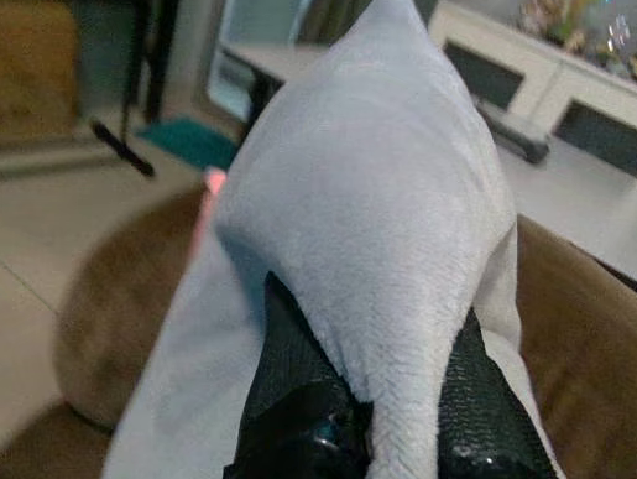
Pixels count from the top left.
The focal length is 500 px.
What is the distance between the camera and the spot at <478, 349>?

2.4 in

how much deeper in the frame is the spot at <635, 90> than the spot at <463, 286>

42.7 in

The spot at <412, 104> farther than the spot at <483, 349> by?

1.4 in

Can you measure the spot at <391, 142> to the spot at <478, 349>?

1.4 in

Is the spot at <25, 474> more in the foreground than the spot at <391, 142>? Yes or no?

No

